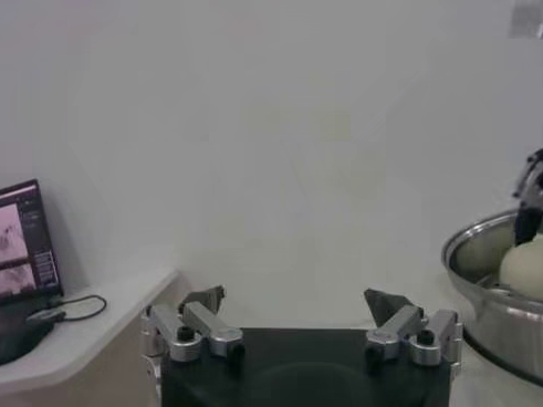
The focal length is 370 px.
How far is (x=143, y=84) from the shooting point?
0.739m

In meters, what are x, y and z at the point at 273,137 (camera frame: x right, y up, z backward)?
(0.005, 0.128, -0.716)

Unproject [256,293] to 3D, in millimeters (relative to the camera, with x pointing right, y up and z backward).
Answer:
(-32, -190, -769)

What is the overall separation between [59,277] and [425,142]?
2.565 ft

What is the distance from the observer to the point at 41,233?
761 mm

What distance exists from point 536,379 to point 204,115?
2.126 ft

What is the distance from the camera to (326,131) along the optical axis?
698 millimetres

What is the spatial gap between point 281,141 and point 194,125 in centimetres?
17.9

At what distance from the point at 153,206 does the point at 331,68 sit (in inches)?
17.81

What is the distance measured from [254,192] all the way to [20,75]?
21.68 inches

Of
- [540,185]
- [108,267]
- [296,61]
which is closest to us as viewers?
[540,185]

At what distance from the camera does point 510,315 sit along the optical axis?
0.948 feet

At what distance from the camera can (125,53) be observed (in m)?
0.735

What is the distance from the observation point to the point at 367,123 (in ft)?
2.245

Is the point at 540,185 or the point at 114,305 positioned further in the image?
the point at 114,305

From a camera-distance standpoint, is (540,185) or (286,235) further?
(286,235)

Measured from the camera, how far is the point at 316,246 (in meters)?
0.734

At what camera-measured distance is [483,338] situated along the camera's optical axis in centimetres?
32.6

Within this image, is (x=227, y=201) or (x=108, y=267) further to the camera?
(x=108, y=267)

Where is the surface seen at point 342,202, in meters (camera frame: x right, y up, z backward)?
(0.139, 0.001, -0.714)

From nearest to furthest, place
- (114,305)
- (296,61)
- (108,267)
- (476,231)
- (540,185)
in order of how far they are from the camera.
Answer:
(540,185)
(476,231)
(114,305)
(296,61)
(108,267)

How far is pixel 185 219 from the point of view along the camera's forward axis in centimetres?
76.7
